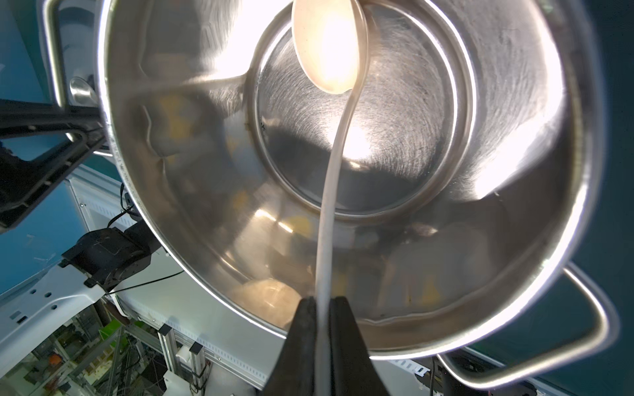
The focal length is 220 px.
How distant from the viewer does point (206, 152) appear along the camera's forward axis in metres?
0.23

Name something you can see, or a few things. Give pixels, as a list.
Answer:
- spoon (338, 148)

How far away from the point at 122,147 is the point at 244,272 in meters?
0.14

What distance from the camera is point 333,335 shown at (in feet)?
0.24

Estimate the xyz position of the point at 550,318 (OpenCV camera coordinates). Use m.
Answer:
(0.306, 0.157, 0.289)

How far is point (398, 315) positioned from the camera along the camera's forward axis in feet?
0.57

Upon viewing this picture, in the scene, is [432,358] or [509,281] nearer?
[509,281]

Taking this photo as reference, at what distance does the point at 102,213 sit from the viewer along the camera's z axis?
1.802 ft

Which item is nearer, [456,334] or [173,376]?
[456,334]

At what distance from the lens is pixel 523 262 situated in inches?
4.51

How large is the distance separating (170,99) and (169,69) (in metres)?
0.02

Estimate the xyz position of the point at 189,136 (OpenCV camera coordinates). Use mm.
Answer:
(-118, -46, 206)

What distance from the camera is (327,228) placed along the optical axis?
101mm

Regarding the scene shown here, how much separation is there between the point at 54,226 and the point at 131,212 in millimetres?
434

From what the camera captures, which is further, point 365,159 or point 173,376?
point 173,376

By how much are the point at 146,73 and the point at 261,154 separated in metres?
0.16

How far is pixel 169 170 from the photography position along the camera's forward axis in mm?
191

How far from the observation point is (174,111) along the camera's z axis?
0.614ft
